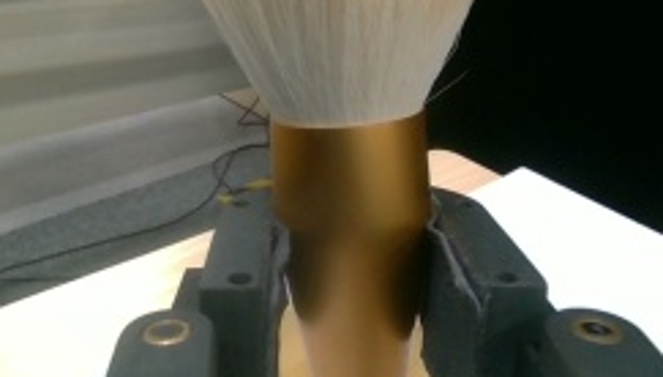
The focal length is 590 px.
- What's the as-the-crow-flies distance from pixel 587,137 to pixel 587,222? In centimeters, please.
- 52.6 centimeters
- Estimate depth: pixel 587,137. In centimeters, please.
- 104.0 centimeters
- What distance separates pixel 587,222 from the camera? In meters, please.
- 0.566 meters
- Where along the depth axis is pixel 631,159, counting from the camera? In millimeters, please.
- 996 millimeters
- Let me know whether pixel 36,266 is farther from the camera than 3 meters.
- no
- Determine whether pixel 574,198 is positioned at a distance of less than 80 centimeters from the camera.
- yes
